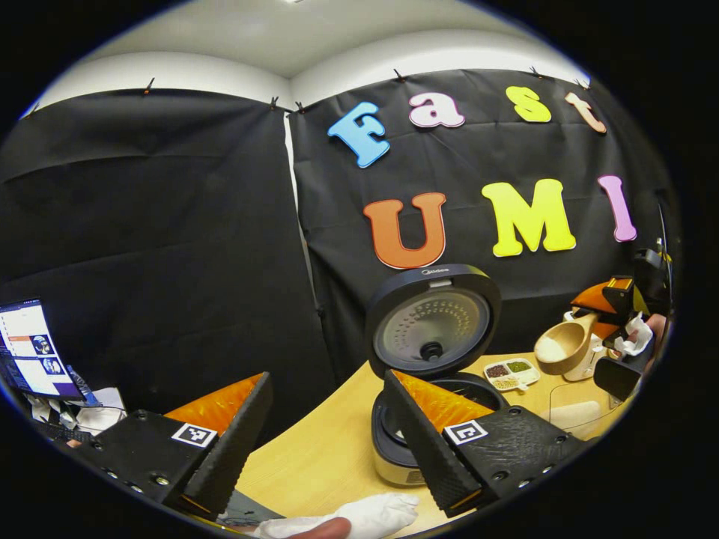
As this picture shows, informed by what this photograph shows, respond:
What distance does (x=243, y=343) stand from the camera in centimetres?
74.8

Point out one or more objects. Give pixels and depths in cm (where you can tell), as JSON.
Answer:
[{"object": "worktop", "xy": [320, 457]}, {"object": "rice cooker", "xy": [428, 359], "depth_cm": 36.5}]

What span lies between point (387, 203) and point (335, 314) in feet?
1.817

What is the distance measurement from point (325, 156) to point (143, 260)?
0.857 meters

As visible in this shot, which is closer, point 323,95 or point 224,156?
point 224,156

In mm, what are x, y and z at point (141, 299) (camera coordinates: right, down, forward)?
(-643, 104, 487)

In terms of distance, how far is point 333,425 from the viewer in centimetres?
42.1

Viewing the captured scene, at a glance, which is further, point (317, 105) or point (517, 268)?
point (317, 105)

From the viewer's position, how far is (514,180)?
66.0 centimetres

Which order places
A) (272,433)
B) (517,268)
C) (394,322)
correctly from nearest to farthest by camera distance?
(394,322), (517,268), (272,433)

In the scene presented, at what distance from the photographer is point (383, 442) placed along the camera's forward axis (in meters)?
0.257

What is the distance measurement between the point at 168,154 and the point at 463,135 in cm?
107.8

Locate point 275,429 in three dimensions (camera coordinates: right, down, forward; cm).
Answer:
(-34.2, 80.6, 78.3)

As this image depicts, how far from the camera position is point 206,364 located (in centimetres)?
62.7

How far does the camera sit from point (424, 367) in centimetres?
37.5

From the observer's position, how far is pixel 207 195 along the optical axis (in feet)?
2.185

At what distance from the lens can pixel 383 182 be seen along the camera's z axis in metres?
0.872

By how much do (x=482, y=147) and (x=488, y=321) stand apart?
750 millimetres
